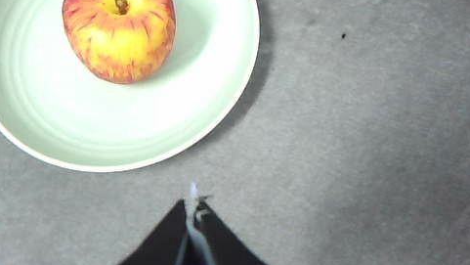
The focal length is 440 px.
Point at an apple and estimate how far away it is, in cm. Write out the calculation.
Pixel: (118, 6)
Edge pixels: (64, 21), (175, 21)
Span in the image = 175 - 64 = 111 px
Physical span ≈ 6.6 cm
Depth = focal length × physical span / span in the image = 440 × 6.6 / 111 = 26.2 cm
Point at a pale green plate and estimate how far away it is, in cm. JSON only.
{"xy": [77, 120], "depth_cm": 30.3}
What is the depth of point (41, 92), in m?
0.31
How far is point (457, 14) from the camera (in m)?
0.32
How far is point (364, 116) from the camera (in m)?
0.30
